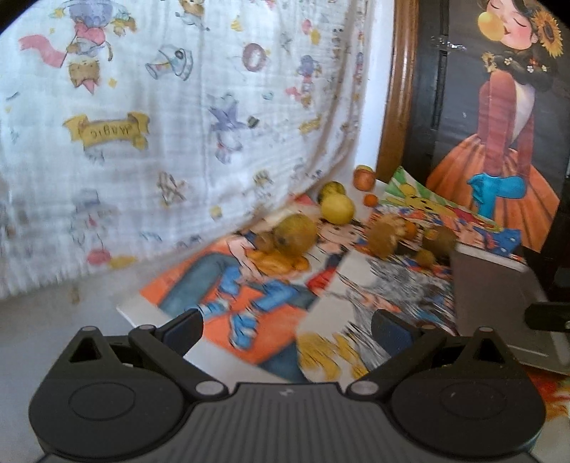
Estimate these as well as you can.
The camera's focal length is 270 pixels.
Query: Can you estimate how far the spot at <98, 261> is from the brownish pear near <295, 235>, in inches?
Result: 8.5 in.
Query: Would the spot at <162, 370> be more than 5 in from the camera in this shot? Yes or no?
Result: No.
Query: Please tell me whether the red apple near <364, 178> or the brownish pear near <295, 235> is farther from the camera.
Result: The red apple.
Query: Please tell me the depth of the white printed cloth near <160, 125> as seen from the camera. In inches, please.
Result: 7.2 in.
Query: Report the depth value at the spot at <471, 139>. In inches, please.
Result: 28.7 in.
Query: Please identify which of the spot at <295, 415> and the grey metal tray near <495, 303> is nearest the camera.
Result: The spot at <295, 415>.
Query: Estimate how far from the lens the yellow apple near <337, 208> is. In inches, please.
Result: 17.1 in.
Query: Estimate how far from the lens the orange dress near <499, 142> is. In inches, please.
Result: 26.5 in.
